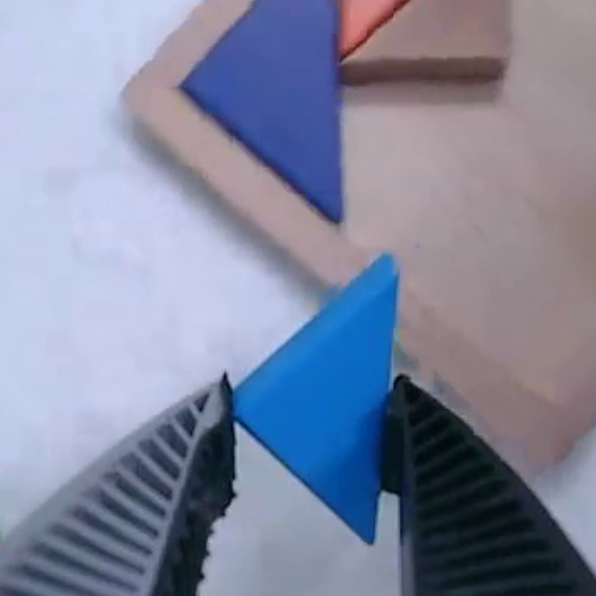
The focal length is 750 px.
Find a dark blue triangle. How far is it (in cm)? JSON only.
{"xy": [287, 81], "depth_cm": 16.2}
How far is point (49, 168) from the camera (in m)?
0.17
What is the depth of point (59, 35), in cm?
17.8
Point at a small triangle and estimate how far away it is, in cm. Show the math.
Position in the image: (328, 377)
Edges: (240, 383), (387, 400)
Apparent size = √((387 − 240)² + (400 − 383)²) = 148 px
Real size ≈ 2.4 cm
Depth = focal length × real size ÷ apparent size = 750 × 2.4 ÷ 148 = 12.2 cm
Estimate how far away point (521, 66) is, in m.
0.16
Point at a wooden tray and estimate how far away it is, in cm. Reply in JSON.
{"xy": [588, 158], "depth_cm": 15.5}
